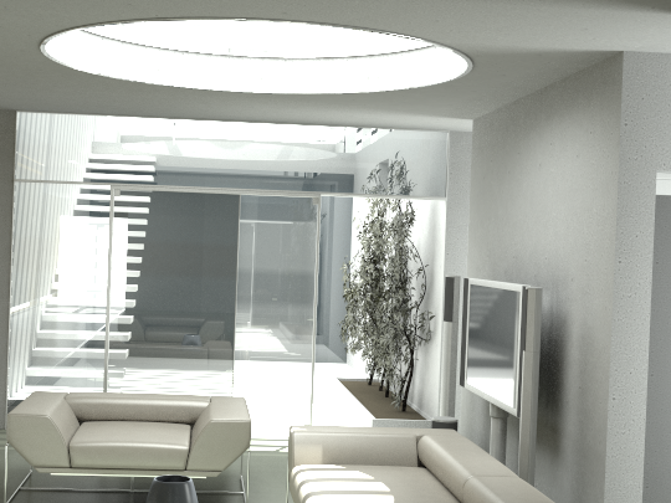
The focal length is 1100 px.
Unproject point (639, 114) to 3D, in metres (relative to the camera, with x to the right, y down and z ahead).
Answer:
(1.54, -0.69, 5.70)

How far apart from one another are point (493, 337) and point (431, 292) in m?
3.04

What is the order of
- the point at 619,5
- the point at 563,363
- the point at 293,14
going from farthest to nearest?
the point at 563,363 > the point at 293,14 > the point at 619,5

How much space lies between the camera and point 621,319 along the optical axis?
5.70m

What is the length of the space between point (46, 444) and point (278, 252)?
334cm

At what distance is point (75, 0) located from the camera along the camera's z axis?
4.88 meters

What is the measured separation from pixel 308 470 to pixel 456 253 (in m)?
4.00

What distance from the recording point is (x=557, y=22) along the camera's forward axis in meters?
5.06

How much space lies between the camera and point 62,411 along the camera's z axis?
6.97 metres

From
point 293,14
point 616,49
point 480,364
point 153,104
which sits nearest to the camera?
point 293,14

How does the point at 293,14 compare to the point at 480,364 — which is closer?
the point at 293,14

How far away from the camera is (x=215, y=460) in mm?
6673

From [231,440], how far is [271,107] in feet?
9.39

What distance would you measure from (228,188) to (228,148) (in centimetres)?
35

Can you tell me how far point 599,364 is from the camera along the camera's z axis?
584cm

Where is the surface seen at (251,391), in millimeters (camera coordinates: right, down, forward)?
(-721, 1204, 9412)

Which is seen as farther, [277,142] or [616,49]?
[277,142]

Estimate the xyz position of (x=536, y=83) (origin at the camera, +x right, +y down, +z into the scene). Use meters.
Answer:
(1.23, -1.03, 6.87)

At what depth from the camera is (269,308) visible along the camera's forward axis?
30.9ft

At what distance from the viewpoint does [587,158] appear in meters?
6.16

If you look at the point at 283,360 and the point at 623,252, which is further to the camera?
the point at 283,360

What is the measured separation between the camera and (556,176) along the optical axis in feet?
21.9

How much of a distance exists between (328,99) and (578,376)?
9.39ft
